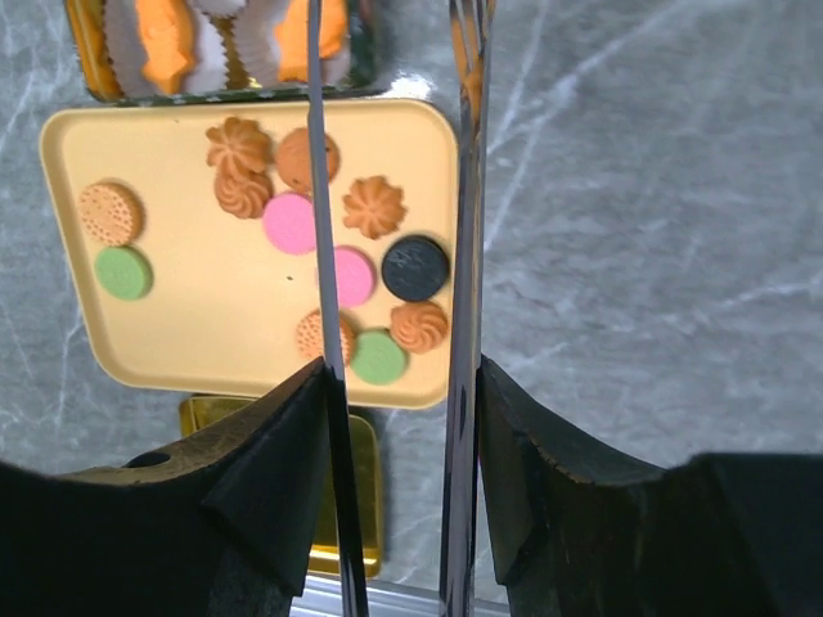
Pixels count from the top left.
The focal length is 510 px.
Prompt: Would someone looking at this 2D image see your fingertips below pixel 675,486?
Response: no

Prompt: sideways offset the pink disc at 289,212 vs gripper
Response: 3.5 inches to the left

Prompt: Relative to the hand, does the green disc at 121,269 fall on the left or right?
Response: left

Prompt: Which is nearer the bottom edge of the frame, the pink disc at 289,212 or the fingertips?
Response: the fingertips

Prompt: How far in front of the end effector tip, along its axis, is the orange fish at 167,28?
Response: roughly 9.7 inches

